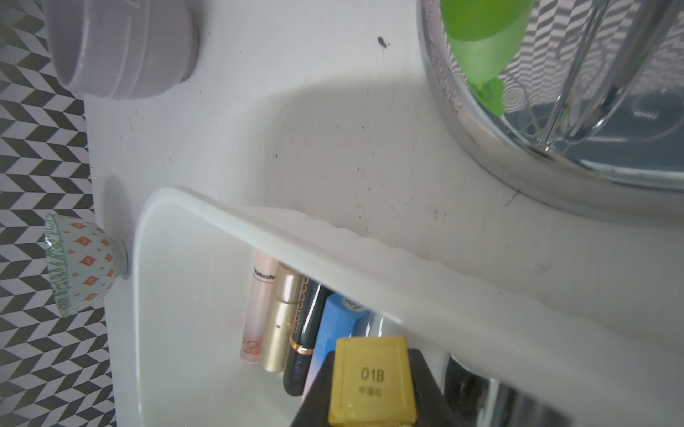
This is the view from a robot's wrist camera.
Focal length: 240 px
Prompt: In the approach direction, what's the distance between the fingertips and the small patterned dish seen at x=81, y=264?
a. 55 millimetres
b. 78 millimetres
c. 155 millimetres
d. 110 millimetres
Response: c. 155 millimetres

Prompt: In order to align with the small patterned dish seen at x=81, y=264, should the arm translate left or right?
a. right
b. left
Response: b. left

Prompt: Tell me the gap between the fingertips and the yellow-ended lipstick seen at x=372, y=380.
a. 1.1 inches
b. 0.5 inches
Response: a. 1.1 inches

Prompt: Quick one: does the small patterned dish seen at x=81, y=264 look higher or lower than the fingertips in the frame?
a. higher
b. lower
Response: a. higher

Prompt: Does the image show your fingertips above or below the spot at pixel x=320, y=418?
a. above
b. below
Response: a. above

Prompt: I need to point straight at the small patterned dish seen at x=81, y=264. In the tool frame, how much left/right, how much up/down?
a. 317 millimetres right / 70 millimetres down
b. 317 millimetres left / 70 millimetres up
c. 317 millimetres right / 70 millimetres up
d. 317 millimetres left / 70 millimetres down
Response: d. 317 millimetres left / 70 millimetres down

